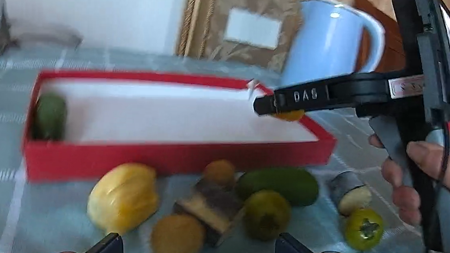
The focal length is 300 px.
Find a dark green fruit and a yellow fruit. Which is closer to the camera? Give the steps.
Dark green fruit: at (297, 185), depth ~ 23.6 cm
Yellow fruit: at (123, 198), depth ~ 17.6 cm
Compare the depths: 17.6 < 23.6
Closer: yellow fruit
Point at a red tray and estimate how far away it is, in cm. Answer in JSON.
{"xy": [175, 124], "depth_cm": 33.4}
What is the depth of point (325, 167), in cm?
33.8
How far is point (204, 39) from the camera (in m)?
0.762
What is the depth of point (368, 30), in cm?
54.9
